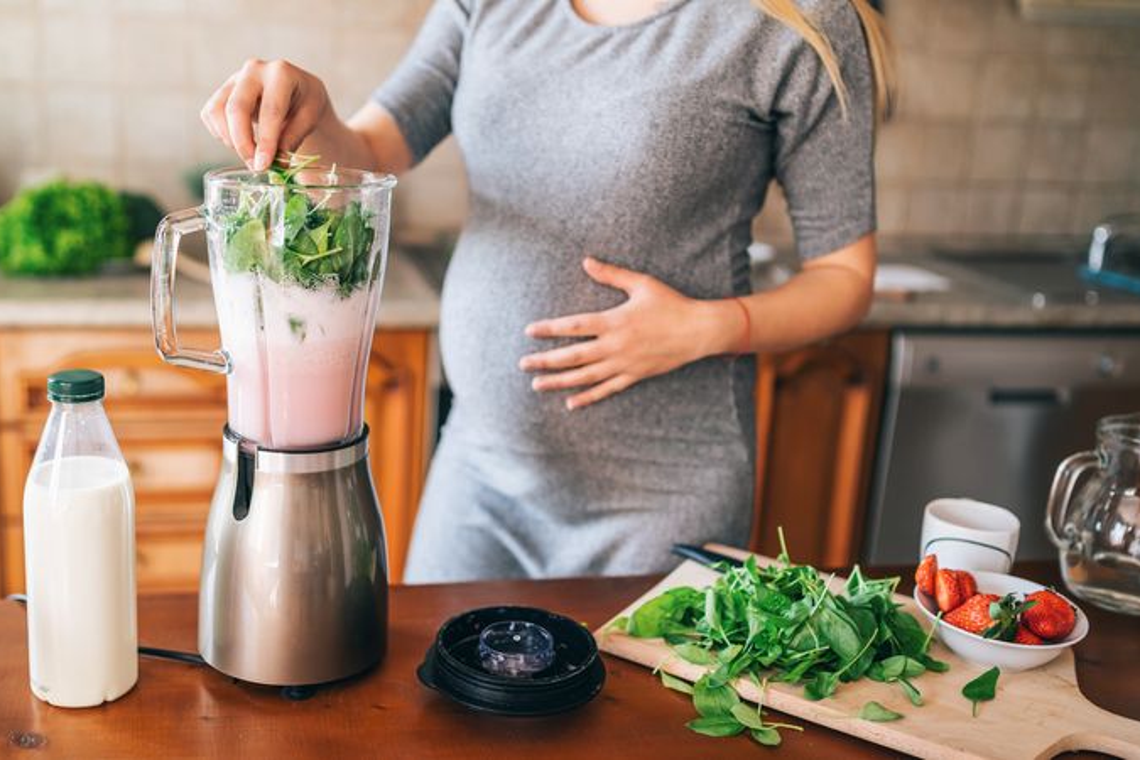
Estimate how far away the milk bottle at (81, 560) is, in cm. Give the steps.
Edge pixels: (74, 369), (85, 709)
Real size ≈ 23.6 cm
Size in the image = √((85 - 74)² + (709 - 369)²) = 340 px
Focal length ≈ 1220 px
Depth = focal length × real size / size in the image = 1220 × 23.6 / 340 = 84.7 cm
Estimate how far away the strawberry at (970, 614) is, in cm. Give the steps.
Edge pixels: (950, 625), (995, 595)
Real size ≈ 4.2 cm
Size in the image = √((995 - 950)² + (625 - 595)²) = 54 px
Depth = focal length × real size / size in the image = 1220 × 4.2 / 54 = 94.9 cm
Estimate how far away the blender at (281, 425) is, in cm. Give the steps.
Edge pixels: (275, 166), (265, 685)
Real size ≈ 37.2 cm
Size in the image = √((275 - 265)² + (685 - 166)²) = 519 px
Depth = focal length × real size / size in the image = 1220 × 37.2 / 519 = 87.4 cm
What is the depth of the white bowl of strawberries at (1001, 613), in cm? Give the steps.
Edge pixels: (914, 591), (1087, 633)
Real size ≈ 13.8 cm
Size in the image = √((1087 - 914)² + (633 - 591)²) = 178 px
Depth = focal length × real size / size in the image = 1220 × 13.8 / 178 = 94.6 cm
